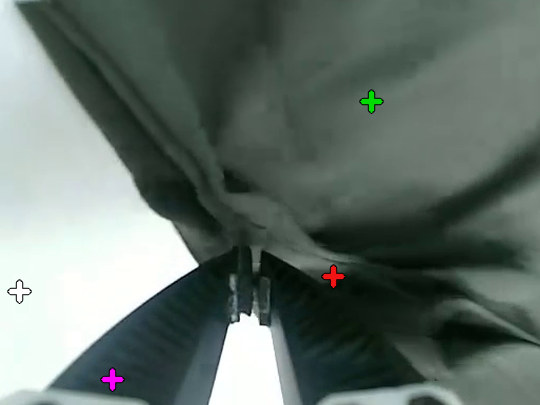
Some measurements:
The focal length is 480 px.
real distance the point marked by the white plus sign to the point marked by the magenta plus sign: 0.092 m.
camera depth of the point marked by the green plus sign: 0.127 m.
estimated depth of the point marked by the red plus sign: 0.150 m.
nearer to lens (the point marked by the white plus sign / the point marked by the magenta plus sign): The point marked by the magenta plus sign.
